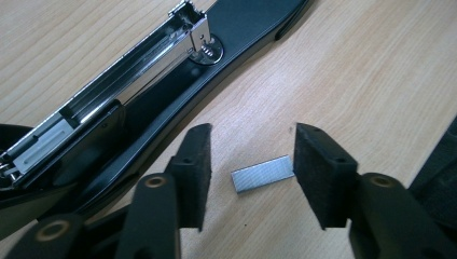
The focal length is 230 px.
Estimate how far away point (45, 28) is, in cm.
17.9
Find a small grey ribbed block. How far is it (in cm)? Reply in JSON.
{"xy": [261, 175], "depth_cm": 13.9}
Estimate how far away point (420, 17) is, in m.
0.170
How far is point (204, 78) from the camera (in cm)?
14.3
